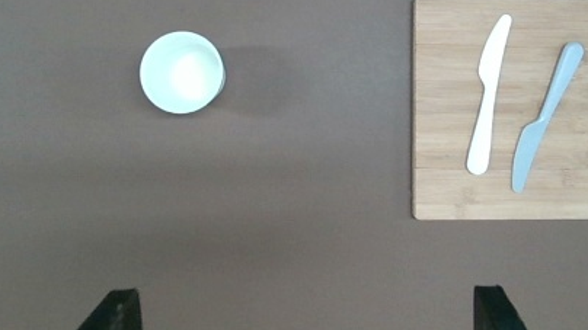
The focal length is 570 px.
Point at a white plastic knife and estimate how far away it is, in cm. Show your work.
Pixel: (491, 60)
Edge pixels: (474, 173), (499, 18)
Span in the image = sqrt((499 - 474)**2 + (173 - 18)**2) = 157 px
Physical span ~ 16.7 cm
Distance from the camera = focal length * physical span / span in the image = 570 * 16.7 / 157 = 60.6 cm
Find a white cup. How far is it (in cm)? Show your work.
Pixel: (181, 67)
Edge pixels: (152, 102), (210, 43)
Span in the image = sqrt((210 - 152)**2 + (102 - 43)**2) = 83 px
Physical span ~ 7.7 cm
Distance from the camera = focal length * physical span / span in the image = 570 * 7.7 / 83 = 52.9 cm
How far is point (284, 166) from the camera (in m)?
0.602
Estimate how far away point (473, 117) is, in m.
0.597
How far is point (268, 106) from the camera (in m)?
0.603
